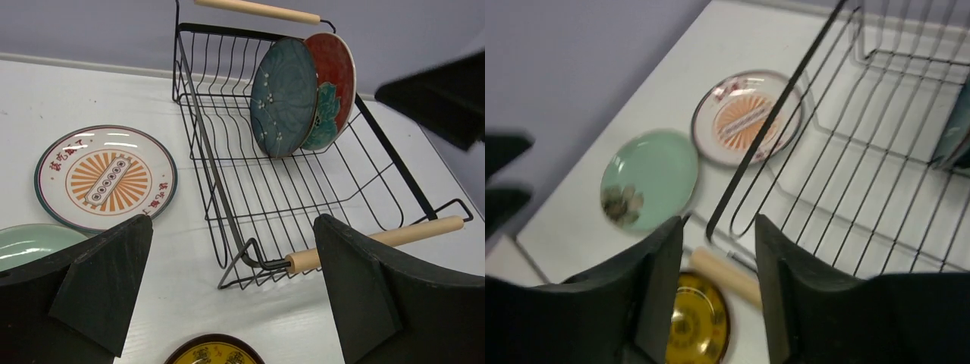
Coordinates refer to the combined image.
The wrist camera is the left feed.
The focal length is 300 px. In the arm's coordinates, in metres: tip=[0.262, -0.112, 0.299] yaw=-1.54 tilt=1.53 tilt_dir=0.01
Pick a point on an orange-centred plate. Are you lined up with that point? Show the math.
Orange-centred plate: pixel (107, 178)
Spot straight below the gripper: (175, 330)
Offset right in the picture: about -0.133 m
Offset up in the picture: about 0.207 m
Picture right, in the arm's axes = (cos(yaw), sin(yaw)) = (cos(-1.54), sin(-1.54)) = (0.031, -1.000)
Picture up, in the arm's axes = (-sin(yaw), cos(yaw)) = (1.000, 0.031)
Move = offset right * picture right + offset up * picture up = -0.133 * (0.031, -1.000) + 0.207 * (1.000, 0.031) = (0.203, 0.139) m
Goal = tip + move = (0.262, -0.112) + (0.203, 0.139) = (0.465, 0.027) m
Length of the move = sqrt(0.203^2 + 0.139^2) = 0.246 m
Lined up (within 0.02 m)? 0.246 >= 0.02, so no
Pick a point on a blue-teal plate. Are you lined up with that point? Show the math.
Blue-teal plate: pixel (282, 98)
Spot straight below the gripper: (175, 330)
Offset right in the picture: about 0.128 m
Offset up in the picture: about 0.360 m
Picture right, in the arm's axes = (cos(yaw), sin(yaw)) = (cos(-1.54), sin(-1.54)) = (0.031, -1.000)
Picture up, in the arm's axes = (-sin(yaw), cos(yaw)) = (1.000, 0.031)
Move = offset right * picture right + offset up * picture up = 0.128 * (0.031, -1.000) + 0.360 * (1.000, 0.031) = (0.364, -0.117) m
Goal = tip + move = (0.262, -0.112) + (0.364, -0.117) = (0.626, -0.229) m
Length of the move = sqrt(0.364^2 + (-0.117)^2) = 0.382 m
Lined up (within 0.02 m)? 0.382 >= 0.02, so no
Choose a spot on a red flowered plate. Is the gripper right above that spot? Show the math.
Red flowered plate: pixel (340, 64)
Spot straight below the gripper: (175, 330)
Offset right in the picture: about 0.202 m
Offset up in the picture: about 0.376 m
Picture right, in the arm's axes = (cos(yaw), sin(yaw)) = (cos(-1.54), sin(-1.54)) = (0.031, -1.000)
Picture up, in the arm's axes = (-sin(yaw), cos(yaw)) = (1.000, 0.031)
Move = offset right * picture right + offset up * picture up = 0.202 * (0.031, -1.000) + 0.376 * (1.000, 0.031) = (0.382, -0.190) m
Goal = tip + move = (0.262, -0.112) + (0.382, -0.190) = (0.644, -0.302) m
Length of the move = sqrt(0.382^2 + (-0.190)^2) = 0.427 m
Lined up (within 0.02 m)? 0.427 >= 0.02, so no
